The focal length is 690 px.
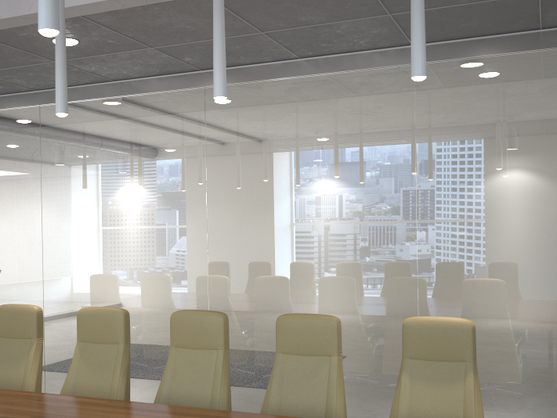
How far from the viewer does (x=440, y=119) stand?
5.94m

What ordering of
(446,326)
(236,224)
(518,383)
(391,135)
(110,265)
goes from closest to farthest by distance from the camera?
(446,326), (518,383), (391,135), (236,224), (110,265)

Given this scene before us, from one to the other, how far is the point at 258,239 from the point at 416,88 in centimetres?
195

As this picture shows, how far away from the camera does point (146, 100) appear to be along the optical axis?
6971mm

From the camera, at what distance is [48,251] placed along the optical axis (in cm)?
737

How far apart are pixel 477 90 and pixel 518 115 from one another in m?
0.39

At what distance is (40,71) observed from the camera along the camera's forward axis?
6563mm

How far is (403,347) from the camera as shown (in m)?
4.31

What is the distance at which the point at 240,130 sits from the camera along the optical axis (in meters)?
6.60

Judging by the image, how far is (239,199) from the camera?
21.6 ft

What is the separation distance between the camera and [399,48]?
19.8ft

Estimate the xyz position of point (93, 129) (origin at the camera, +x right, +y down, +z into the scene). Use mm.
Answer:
(-1928, -829, 7192)

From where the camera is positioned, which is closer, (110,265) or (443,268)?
(443,268)

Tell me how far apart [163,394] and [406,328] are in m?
1.71

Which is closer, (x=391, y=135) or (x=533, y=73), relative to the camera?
(x=533, y=73)

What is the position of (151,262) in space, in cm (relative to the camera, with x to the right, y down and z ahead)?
(-128, 54, 691)

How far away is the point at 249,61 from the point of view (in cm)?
640

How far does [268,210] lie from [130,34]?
2.03 metres

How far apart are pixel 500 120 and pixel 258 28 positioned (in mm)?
2111

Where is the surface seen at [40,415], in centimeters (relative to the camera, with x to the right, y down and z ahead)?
(-139, 121, 396)

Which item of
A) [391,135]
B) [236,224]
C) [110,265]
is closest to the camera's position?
[391,135]

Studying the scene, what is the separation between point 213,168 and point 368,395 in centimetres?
255

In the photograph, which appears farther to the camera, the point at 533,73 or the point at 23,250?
the point at 23,250
